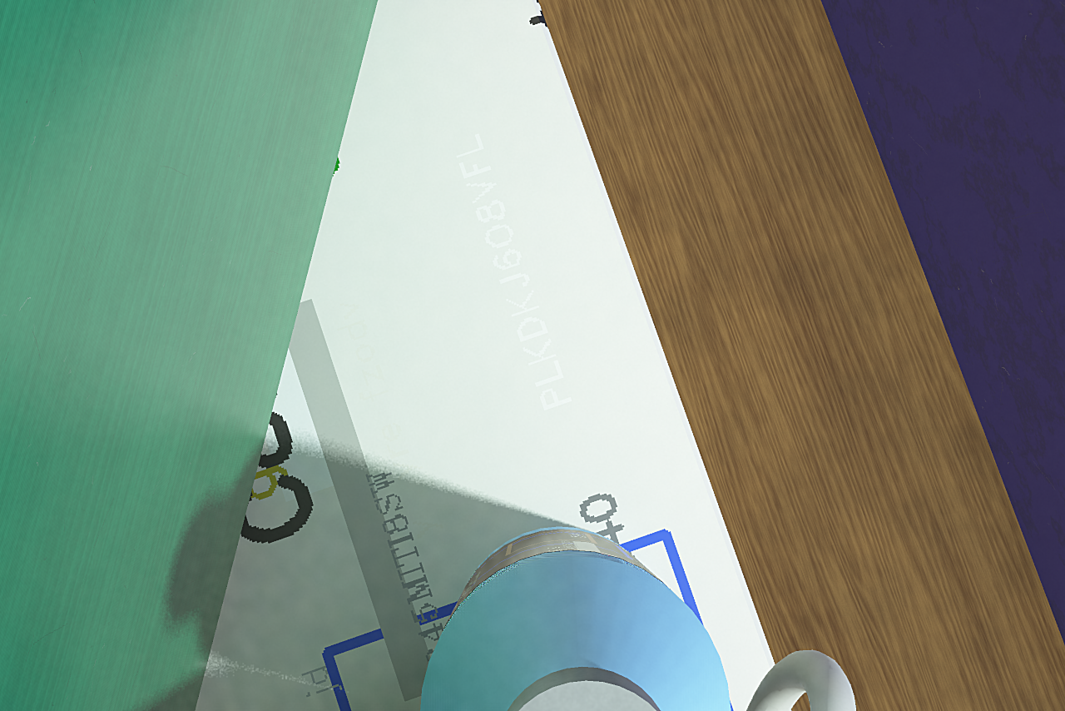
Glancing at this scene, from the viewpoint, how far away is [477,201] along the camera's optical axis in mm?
358

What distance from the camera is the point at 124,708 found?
27.4cm

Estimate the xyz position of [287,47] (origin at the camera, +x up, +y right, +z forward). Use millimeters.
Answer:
(72, -57, 279)

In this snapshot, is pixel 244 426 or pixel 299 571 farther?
pixel 299 571

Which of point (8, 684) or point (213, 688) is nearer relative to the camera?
point (8, 684)

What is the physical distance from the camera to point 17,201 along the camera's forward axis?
165mm

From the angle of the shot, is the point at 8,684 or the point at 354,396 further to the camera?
the point at 354,396

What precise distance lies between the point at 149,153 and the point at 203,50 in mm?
27

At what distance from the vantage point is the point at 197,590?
0.315 meters

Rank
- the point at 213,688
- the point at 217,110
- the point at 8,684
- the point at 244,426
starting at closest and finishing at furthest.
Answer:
1. the point at 8,684
2. the point at 217,110
3. the point at 244,426
4. the point at 213,688

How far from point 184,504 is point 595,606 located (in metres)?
0.112

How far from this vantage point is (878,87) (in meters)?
0.996

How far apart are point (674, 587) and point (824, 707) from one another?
0.090 metres

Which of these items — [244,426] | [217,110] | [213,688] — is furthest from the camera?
[213,688]

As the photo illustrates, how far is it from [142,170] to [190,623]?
15.1 centimetres

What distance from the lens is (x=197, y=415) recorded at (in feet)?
0.907

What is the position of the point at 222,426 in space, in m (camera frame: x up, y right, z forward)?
(-0.018, -0.078, 0.301)

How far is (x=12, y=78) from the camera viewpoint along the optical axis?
15.6cm

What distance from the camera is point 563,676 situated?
7.61 inches

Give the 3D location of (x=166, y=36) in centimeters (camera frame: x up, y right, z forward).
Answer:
(5.4, -6.2, 20.4)

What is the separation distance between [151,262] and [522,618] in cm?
9.5

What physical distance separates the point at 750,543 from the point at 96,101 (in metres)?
0.891

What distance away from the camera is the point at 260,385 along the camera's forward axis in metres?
0.330
